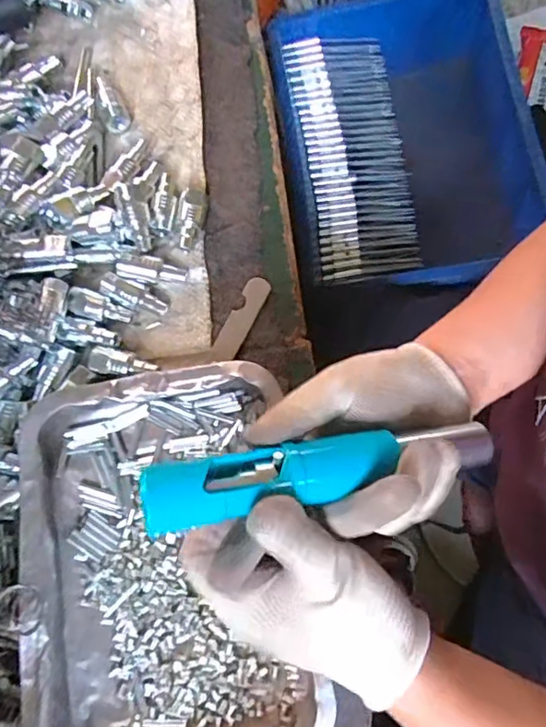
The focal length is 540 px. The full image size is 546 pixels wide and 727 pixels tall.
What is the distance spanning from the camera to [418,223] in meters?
0.712

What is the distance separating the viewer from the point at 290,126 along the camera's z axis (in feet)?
2.311

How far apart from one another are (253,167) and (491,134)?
36.6cm

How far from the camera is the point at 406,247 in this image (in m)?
0.700

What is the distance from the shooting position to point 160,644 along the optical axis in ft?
1.244

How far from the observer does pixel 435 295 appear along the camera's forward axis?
0.578m

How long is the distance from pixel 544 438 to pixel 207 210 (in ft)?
0.998

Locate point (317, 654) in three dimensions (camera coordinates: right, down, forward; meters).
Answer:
(0.023, 0.135, 0.258)

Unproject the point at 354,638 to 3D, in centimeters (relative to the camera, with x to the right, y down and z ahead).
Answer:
(3.9, 12.5, 25.2)

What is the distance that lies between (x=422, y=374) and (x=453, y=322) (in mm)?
61

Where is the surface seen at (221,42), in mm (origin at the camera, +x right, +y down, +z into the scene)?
(-44, -293, 489)

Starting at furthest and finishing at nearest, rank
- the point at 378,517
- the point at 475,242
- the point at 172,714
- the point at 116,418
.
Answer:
the point at 475,242 > the point at 116,418 > the point at 172,714 > the point at 378,517

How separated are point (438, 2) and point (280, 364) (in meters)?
0.565

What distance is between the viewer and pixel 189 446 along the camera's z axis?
0.408m

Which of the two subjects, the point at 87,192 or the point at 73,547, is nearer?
the point at 73,547

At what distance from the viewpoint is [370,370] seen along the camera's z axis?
0.911 feet

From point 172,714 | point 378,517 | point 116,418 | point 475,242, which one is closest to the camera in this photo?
point 378,517

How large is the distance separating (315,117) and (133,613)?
622mm

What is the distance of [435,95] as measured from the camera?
0.695 meters

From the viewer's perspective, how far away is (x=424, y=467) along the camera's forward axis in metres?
0.257

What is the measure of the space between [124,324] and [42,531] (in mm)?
157

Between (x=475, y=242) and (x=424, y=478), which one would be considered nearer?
(x=424, y=478)

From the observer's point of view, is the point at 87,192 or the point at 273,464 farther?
the point at 87,192
